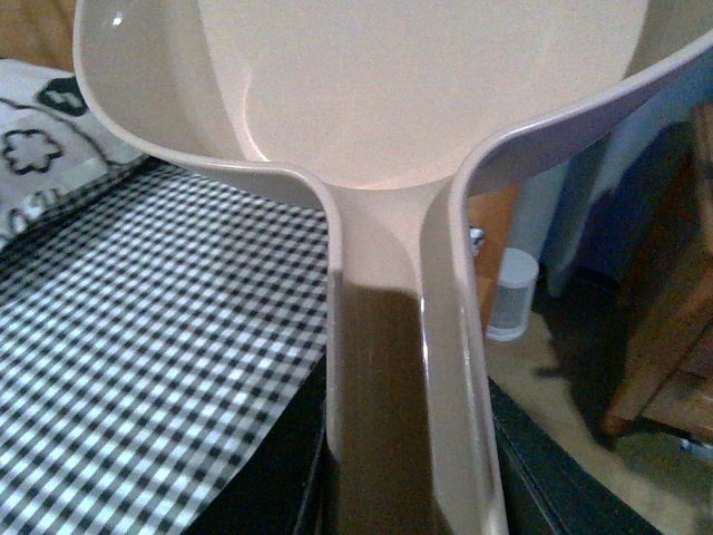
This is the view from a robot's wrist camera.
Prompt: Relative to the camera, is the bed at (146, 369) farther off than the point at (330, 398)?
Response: yes

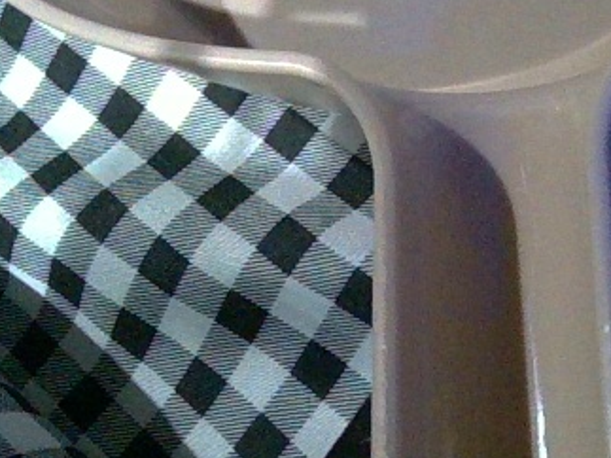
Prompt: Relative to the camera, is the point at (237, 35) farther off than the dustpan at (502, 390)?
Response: yes

